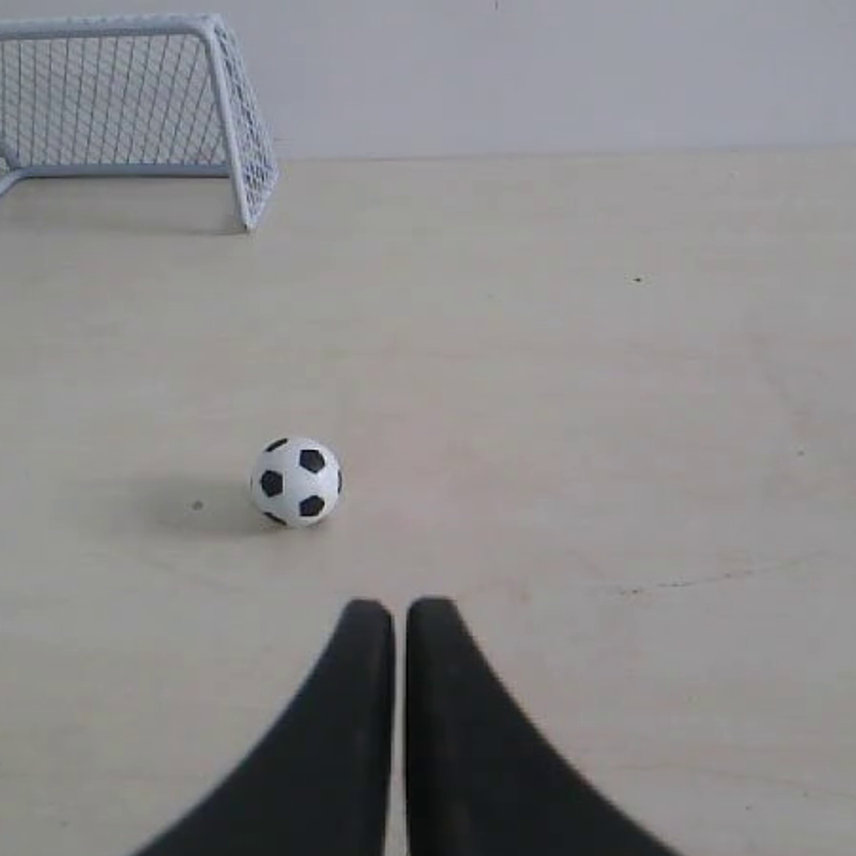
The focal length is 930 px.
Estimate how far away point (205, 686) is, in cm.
32.1
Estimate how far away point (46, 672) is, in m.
0.331
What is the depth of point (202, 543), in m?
0.376
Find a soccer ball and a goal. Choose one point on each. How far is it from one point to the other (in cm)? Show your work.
Soccer ball: pixel (295, 486), depth: about 35.4 cm
Goal: pixel (8, 101), depth: about 64.1 cm
Gap in the image plane: about 33.2 cm
Depth gap = 64.1 - 35.4 = 28.7 cm
Straight-line distance = sqrt(gap in the image plane^2 + depth gap^2) = sqrt(33.2^2 + 28.7^2) = 43.9 cm
